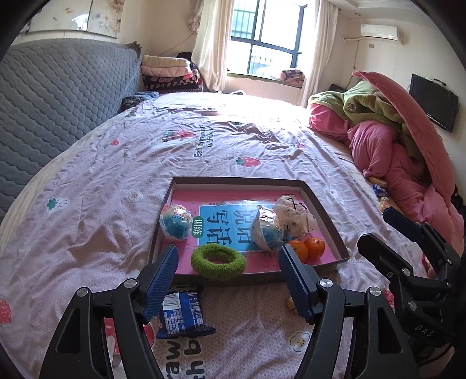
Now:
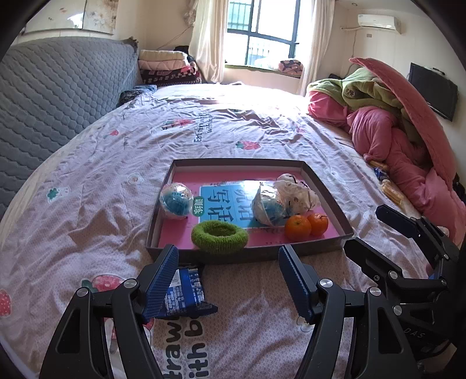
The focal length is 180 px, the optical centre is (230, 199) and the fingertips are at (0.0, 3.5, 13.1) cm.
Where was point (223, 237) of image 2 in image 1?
[222, 265]
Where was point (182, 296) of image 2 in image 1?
[182, 319]
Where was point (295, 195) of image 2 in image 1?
[294, 220]
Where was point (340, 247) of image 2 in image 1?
[336, 270]
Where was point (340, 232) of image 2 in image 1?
[336, 256]
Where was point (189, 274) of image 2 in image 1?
[189, 298]
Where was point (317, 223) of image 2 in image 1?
[314, 248]
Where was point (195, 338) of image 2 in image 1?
[193, 356]
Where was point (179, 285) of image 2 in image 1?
[179, 308]
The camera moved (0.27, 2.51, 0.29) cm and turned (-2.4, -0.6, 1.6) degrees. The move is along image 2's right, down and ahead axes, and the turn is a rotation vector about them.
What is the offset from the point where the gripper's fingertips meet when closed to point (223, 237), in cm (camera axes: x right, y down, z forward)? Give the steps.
In image 1: (222, 265)
Lens distortion: too large to triangulate
Depth ≈ 19.5 cm
Right of the camera = (x − centre x) × depth / focal length = (223 − 230) × 19.5 / 180 = -0.8 cm
Down from the camera = (y − centre y) × depth / focal length = (237 − 199) × 19.5 / 180 = 4.1 cm
Offset = (right, down, depth) − fingertips = (-0.8, 4.1, 19.5) − (0.0, 3.5, 13.1) = (-0.8, 0.6, 6.4) cm
Between the fingers? no
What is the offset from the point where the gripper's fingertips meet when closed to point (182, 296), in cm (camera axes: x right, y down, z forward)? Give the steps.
In image 1: (182, 319)
Lens distortion: too large to triangulate
Depth ≈ 16.6 cm
Right of the camera ≈ -5.1 cm
Down from the camera ≈ 10.2 cm
Offset = (right, down, depth) − fingertips = (-5.1, 10.2, 16.6) − (0.0, 3.5, 13.1) = (-5.1, 6.7, 3.5) cm
Between the fingers? no
